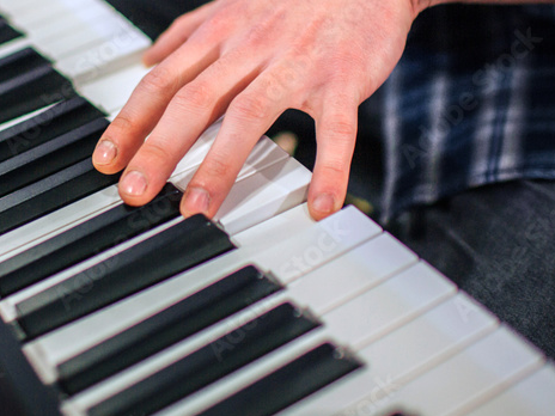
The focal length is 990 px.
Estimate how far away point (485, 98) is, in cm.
56.0
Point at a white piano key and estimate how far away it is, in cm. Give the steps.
Location: (296, 295)
Edges: (63, 405), (408, 250)
Span in pixels = √((408 − 63)² + (405 − 250)²) = 378 px
Actual span ≈ 13.9 cm
Distance from the camera = focal length × actual span ÷ span in pixels = 990 × 13.9 ÷ 378 = 36.4 cm
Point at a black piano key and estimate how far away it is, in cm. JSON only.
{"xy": [197, 371], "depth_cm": 34.3}
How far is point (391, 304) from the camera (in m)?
0.36
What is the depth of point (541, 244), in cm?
48.8
